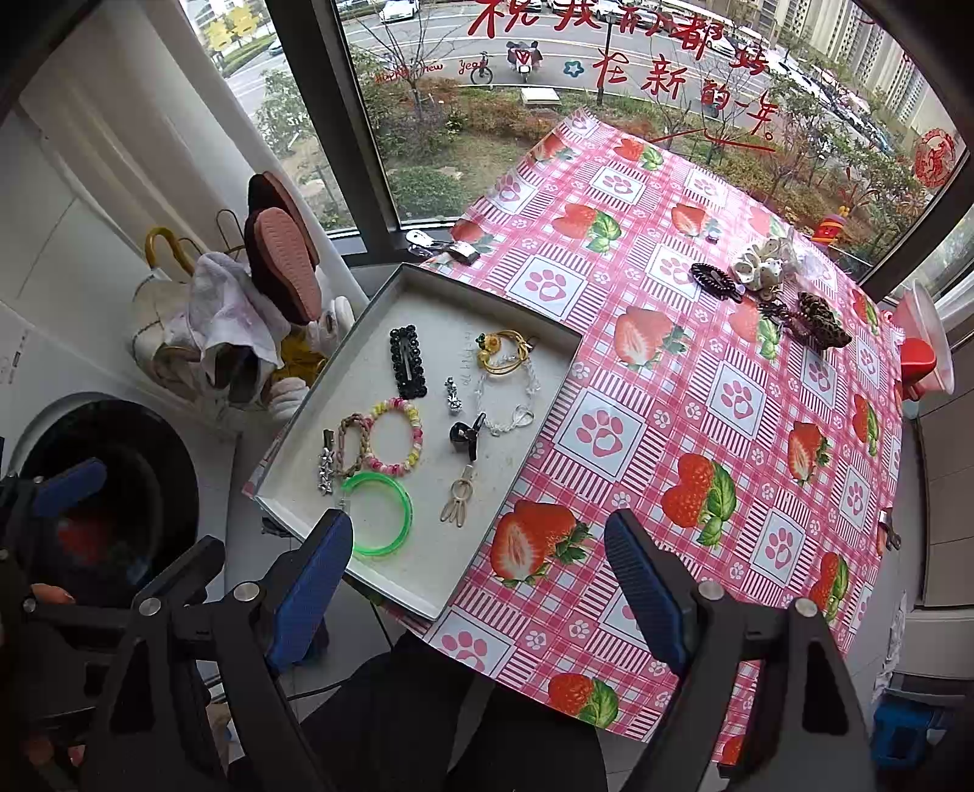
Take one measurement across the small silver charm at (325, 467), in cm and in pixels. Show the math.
Actual size ≈ 6.5 cm
Endpoints: (325, 495), (327, 429)
Size in the image = √((327 - 325)² + (495 - 429)²) = 66 px
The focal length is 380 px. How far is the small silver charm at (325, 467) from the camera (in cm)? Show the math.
Distance = focal length × actual size / size in the image = 380 × 6.5 / 66 = 37.4 cm
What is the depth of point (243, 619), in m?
0.065
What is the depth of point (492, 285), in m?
0.409
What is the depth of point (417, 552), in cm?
32.4
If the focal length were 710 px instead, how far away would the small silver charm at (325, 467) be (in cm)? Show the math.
Distance = focal length × actual size / size in the image = 710 × 6.5 / 66 = 69.9 cm
